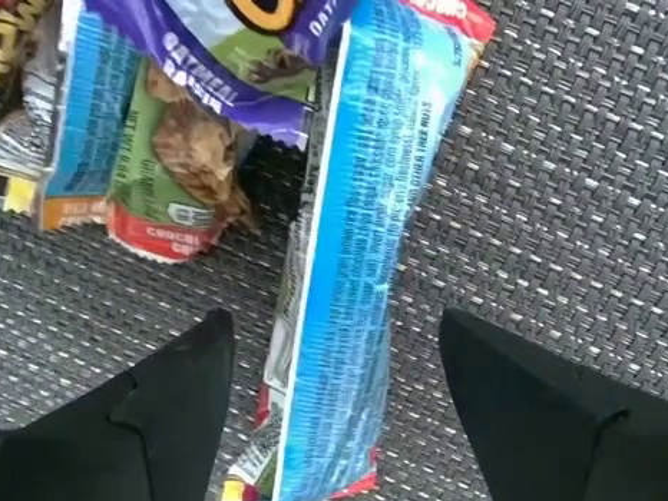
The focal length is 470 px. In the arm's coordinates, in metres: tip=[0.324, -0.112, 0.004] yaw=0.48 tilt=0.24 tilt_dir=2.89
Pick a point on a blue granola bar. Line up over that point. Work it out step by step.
Blue granola bar: pixel (350, 288)
Where the gripper would land: (349, 334)
Gap right in the picture ≈ 0.001 m
Gap up in the picture ≈ 0.017 m
Picture right, in the arm's axes = (cos(yaw), sin(yaw)) = (cos(0.48), sin(0.48)) = (0.887, 0.462)
Picture up, in the arm's axes = (-sin(yaw), cos(yaw)) = (-0.462, 0.887)
Move = gap right * picture right + gap up * picture up = 0.001 * (0.887, 0.462) + 0.017 * (-0.462, 0.887) = (-0.007, 0.016) m
Target = tip + move = (0.324, -0.112) + (-0.007, 0.016) = (0.317, -0.096) m
Distance to move = sqrt((-0.007)^2 + 0.016^2) = 0.017 m
Lined up before the move (within 0.02 m)? 0.017 < 0.02, so yes
